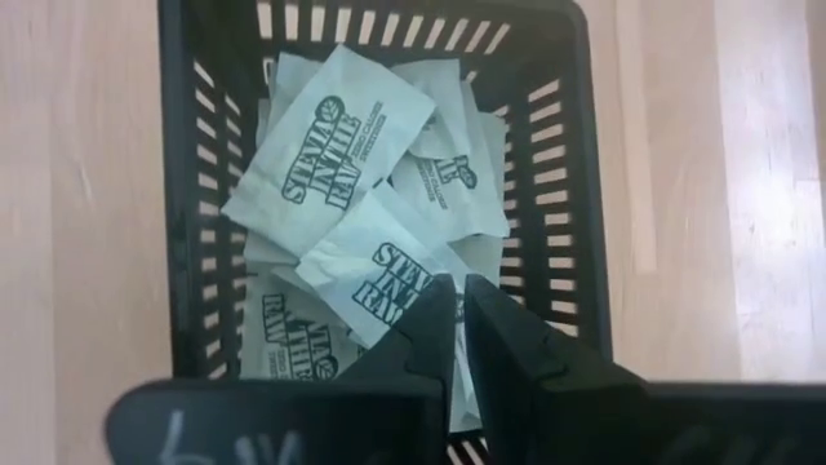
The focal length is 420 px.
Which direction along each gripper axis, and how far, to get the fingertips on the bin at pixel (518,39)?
Right by 2.2 cm, up by 6.7 cm and forward by 4.7 cm.
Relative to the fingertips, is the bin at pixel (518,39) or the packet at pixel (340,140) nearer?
The packet.
